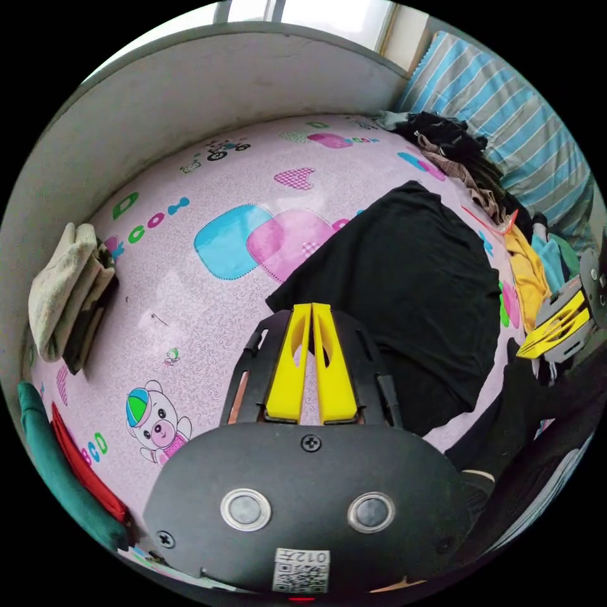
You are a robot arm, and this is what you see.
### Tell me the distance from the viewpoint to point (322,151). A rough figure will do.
Somewhere near 338 mm.

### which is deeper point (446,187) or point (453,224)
Point (446,187), it's more distant.

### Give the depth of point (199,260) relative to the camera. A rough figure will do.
212 mm.

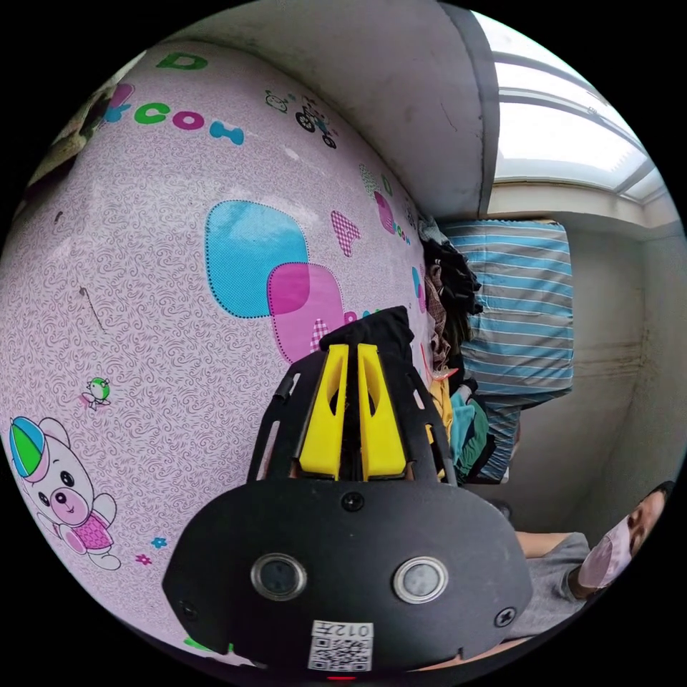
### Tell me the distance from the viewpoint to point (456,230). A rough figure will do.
Somewhere near 1003 mm.

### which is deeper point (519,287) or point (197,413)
Point (519,287), it's more distant.

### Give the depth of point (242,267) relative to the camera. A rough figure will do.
156 mm.

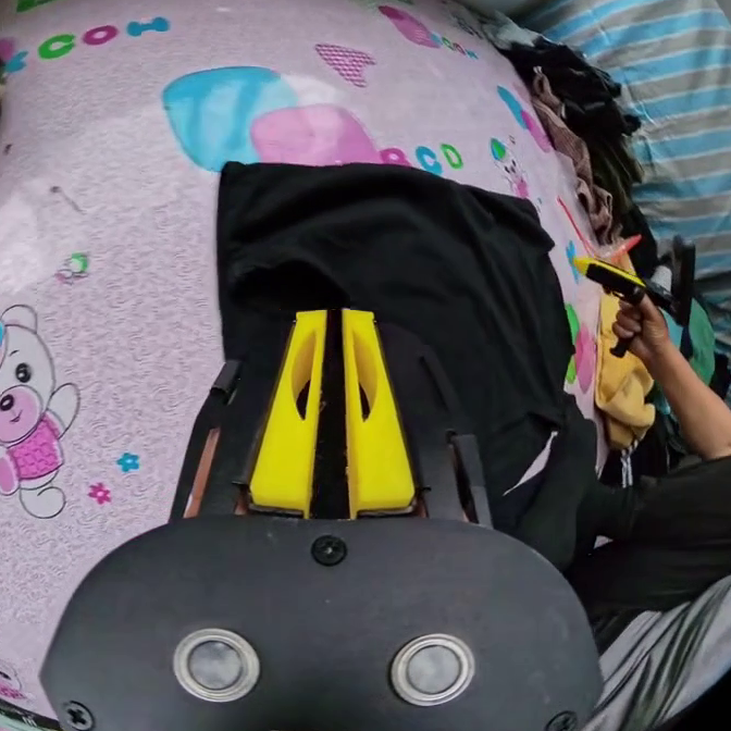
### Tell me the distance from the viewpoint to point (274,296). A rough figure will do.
Somewhere near 201 mm.

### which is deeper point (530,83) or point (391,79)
Point (530,83), it's more distant.

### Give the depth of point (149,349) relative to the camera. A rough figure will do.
153 mm.

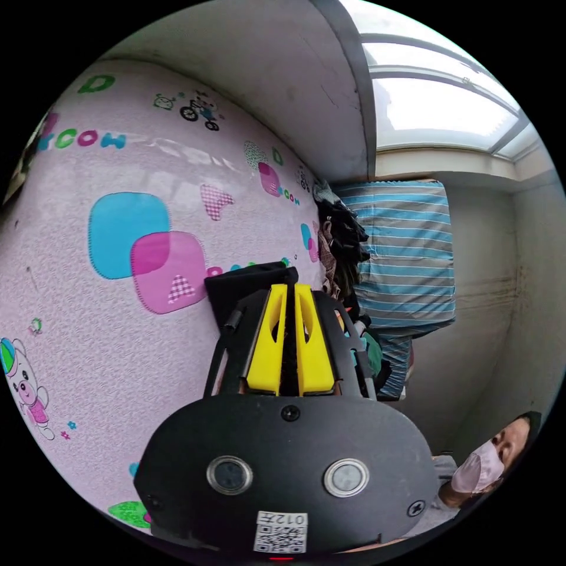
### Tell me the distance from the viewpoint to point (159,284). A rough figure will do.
Somewhere near 193 mm.

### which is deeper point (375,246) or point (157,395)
Point (375,246), it's more distant.

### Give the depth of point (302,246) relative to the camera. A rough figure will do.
647 mm.

